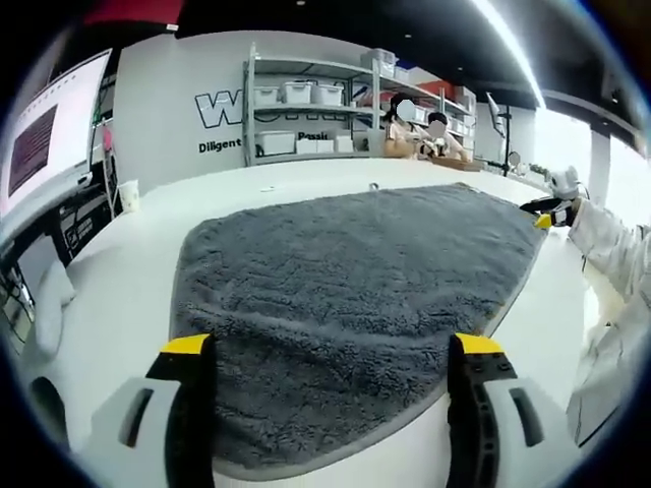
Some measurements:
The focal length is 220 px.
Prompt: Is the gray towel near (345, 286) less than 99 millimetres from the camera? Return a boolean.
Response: false

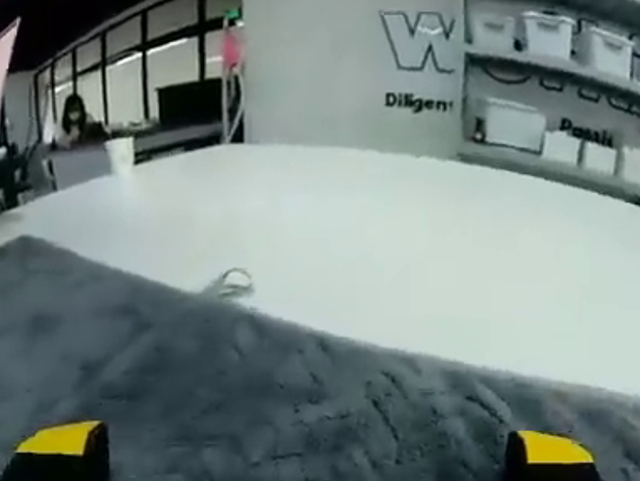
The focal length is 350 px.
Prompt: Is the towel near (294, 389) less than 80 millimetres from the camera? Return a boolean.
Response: false

